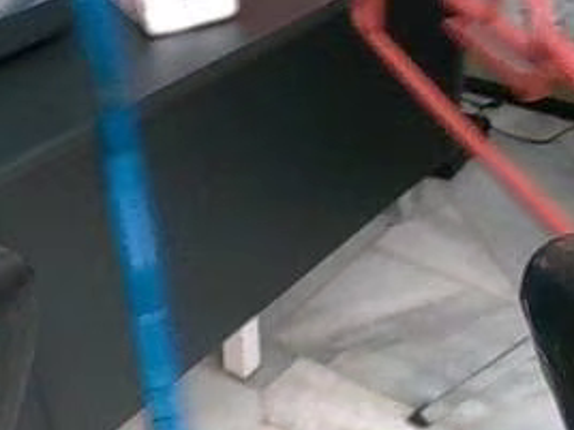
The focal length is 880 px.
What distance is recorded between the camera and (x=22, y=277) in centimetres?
9.5

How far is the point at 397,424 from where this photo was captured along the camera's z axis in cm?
114.1

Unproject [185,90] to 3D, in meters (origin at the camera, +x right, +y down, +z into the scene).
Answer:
(-0.093, -0.114, 0.794)

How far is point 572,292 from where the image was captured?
94mm

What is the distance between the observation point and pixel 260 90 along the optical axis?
86.3 cm

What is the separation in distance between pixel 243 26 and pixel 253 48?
3.8 cm

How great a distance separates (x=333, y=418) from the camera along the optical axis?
1157mm

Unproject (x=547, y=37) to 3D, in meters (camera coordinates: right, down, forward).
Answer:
(0.097, -0.066, 0.330)

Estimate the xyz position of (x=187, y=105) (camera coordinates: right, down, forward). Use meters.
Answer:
(-0.091, -0.100, 0.796)

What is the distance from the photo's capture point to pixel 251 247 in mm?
941

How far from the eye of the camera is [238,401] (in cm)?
119.1

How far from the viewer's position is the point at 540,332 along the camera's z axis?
103mm

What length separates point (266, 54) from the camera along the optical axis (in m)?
0.860
